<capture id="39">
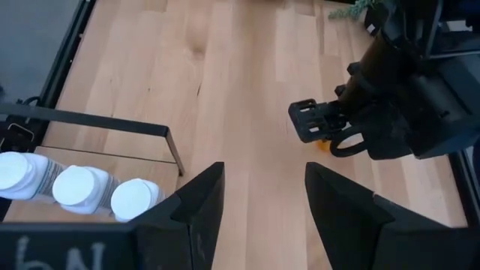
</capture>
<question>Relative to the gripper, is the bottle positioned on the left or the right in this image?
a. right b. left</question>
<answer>b</answer>
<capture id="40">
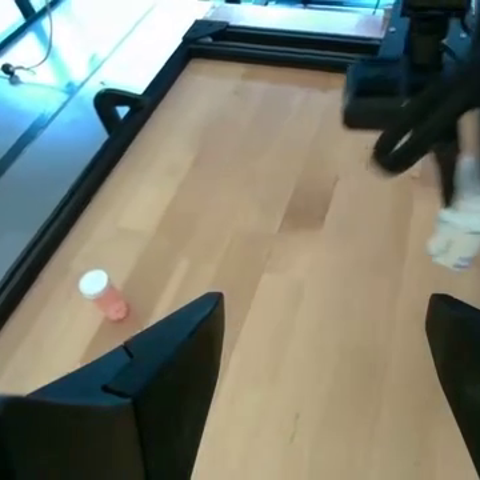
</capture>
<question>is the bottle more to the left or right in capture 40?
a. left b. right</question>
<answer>b</answer>
